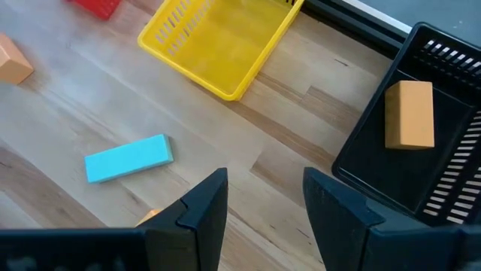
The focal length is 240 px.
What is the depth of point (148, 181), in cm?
26.3
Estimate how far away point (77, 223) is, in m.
0.26
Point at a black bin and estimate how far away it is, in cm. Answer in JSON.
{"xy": [425, 181], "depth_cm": 23.8}
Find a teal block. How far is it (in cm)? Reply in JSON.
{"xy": [146, 153], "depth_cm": 25.2}
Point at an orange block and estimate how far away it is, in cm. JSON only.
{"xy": [409, 113], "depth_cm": 21.9}
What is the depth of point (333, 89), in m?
0.26
